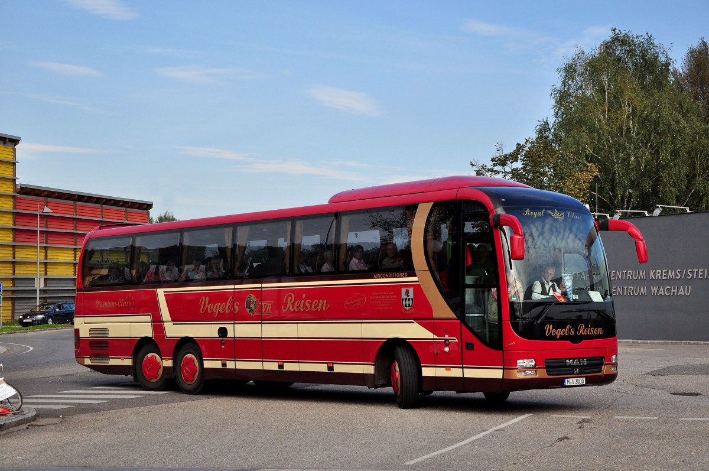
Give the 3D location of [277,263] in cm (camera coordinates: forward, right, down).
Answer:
(1630, -138, 51)

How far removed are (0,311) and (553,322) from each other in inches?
1710

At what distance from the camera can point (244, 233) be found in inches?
668

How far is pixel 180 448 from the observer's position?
10.3 m

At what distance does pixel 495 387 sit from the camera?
41.6 feet

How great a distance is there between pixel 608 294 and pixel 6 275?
56.6 m

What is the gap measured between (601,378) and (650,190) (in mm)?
45379

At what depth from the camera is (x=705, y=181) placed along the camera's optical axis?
56406 mm

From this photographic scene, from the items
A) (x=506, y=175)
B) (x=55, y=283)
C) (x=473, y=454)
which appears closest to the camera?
(x=473, y=454)

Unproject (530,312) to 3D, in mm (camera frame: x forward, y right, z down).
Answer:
(12555, 2431, 1062)

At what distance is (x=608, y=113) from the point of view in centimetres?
5850

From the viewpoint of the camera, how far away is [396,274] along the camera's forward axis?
46.3 feet

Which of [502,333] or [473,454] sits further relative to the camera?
[502,333]

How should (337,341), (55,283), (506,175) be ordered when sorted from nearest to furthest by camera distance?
(337,341) < (506,175) < (55,283)

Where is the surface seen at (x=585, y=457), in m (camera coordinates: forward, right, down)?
(8.86, 2.26, 2.16)

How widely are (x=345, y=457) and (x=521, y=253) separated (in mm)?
3864

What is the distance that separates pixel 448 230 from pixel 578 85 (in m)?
48.8

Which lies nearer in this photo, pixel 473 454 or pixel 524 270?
pixel 473 454

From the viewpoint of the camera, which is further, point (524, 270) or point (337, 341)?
point (337, 341)

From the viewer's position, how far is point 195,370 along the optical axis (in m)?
17.8

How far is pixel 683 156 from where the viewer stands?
5497 cm

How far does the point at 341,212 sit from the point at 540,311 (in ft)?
13.5

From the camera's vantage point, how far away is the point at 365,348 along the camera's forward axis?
1458 centimetres
